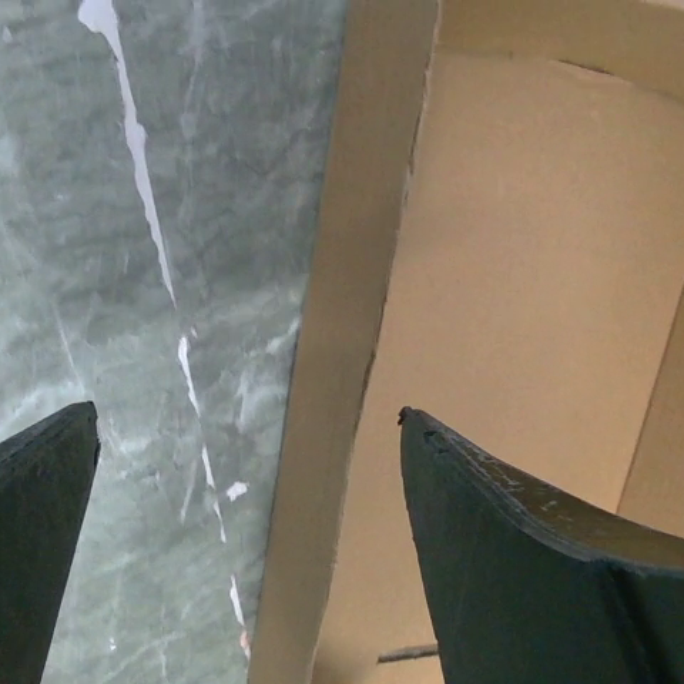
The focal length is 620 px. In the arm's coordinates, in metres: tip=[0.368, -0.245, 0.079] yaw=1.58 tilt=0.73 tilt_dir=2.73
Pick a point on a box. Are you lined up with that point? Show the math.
Box: at (594, 285)
Going straight down, the gripper lands at: (190, 355)
Error right in the picture ≈ 0.168 m
Error up in the picture ≈ 0.017 m
Picture right, in the arm's axes = (cos(yaw), sin(yaw)) = (cos(1.58), sin(1.58)) = (-0.009, 1.000)
Picture up, in the arm's axes = (-sin(yaw), cos(yaw)) = (-1.000, -0.009)
Move = error right × picture right + error up × picture up = 0.168 × (-0.009, 1.000) + 0.017 × (-1.000, -0.009) = (-0.019, 0.168) m
Goal = tip + move = (0.368, -0.245) + (-0.019, 0.168) = (0.349, -0.077) m
Length of the move = √((-0.019)² + 0.168²) = 0.169 m
Lined up (within 0.02 m)? 0.169 ≥ 0.02, so no
